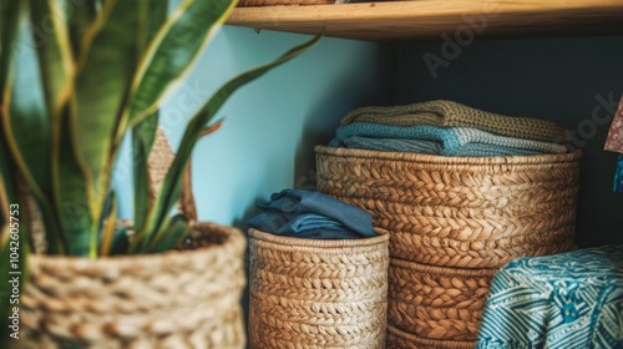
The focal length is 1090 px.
Q1. Tell me the distance from the camera to the knitted texture blanket at (436, 140). In m, please.
A1. 1.59

Q2. What distance separates the woven basket at (460, 203) from the camera in m?
A2. 1.56

Q3. Find which of the snake plant leaf at (197, 130) and the point at (439, 114) lies farther from the camera.
A3. point at (439, 114)

Q4. the depth at the point at (56, 160) in m?
A4. 1.06

Q5. distance camera the point at (547, 4)
In m, please.
A5. 1.36

